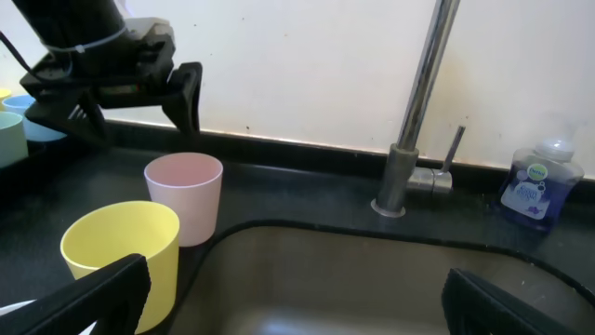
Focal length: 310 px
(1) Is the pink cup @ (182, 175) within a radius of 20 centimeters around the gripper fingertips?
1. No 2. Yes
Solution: 1.
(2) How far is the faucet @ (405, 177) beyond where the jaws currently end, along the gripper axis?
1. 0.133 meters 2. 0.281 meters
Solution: 2.
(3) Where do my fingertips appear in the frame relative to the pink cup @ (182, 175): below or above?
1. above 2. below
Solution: 2.
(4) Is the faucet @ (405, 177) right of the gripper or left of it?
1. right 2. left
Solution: 1.
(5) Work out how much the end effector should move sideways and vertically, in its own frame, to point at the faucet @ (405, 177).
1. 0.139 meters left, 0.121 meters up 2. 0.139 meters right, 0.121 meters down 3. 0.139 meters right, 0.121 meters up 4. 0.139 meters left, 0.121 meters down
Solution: 2.
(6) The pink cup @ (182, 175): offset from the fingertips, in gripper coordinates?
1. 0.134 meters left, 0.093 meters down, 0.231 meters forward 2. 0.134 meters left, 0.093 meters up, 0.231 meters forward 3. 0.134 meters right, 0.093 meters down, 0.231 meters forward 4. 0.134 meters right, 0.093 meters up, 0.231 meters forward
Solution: 1.
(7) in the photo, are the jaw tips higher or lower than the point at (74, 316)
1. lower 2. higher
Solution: 2.
